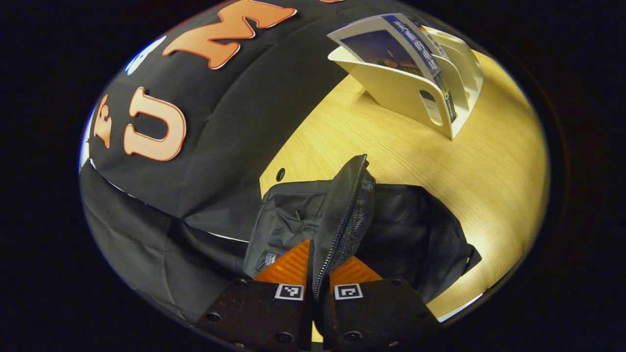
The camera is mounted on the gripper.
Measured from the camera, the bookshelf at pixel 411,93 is 16.6 cm away.
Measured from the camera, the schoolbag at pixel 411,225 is 17.8 cm away.
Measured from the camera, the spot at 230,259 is 64.6 cm away.
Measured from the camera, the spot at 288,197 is 37.4 cm away.
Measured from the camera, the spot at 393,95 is 22.1 cm away.
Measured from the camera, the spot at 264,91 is 43.9 cm away.
